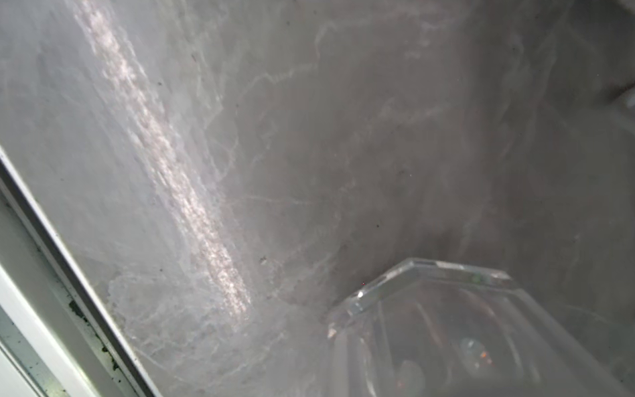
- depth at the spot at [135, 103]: 12.0 centimetres
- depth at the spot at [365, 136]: 12.6 centimetres
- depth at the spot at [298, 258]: 13.9 centimetres
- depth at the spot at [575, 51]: 12.2 centimetres
